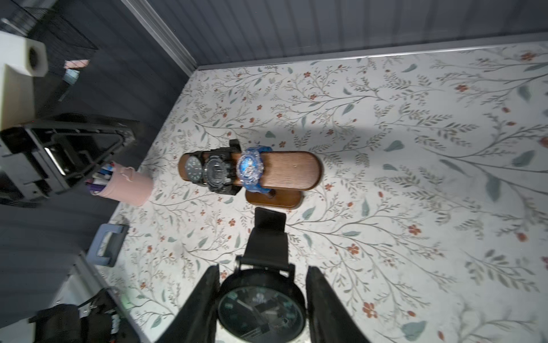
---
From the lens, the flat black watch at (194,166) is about 312 millimetres away.
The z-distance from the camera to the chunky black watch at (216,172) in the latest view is 281 millimetres.
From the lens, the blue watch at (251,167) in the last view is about 250 millimetres away.
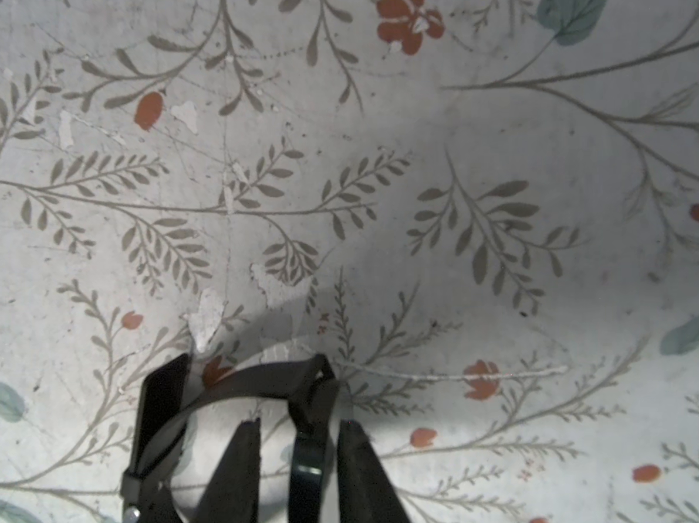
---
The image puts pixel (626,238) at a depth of 131 millimetres.
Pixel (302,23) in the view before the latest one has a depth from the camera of 479 millimetres.
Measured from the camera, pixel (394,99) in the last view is 116 millimetres away.
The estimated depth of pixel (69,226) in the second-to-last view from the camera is 597 millimetres.
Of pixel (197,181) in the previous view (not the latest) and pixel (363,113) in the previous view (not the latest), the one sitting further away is pixel (363,113) in the previous view (not the latest).
